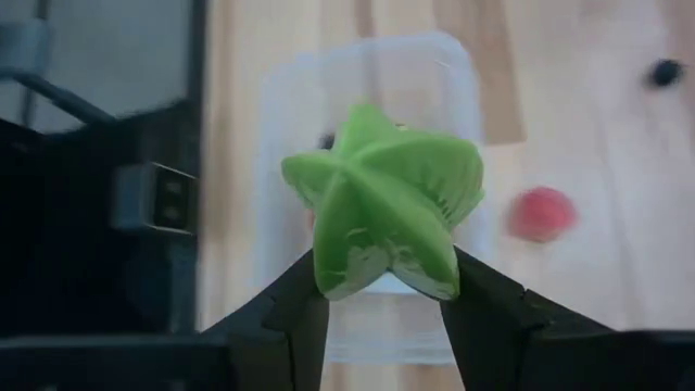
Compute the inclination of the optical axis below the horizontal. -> ~72 deg
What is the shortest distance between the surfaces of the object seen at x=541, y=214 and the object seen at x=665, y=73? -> ~9cm
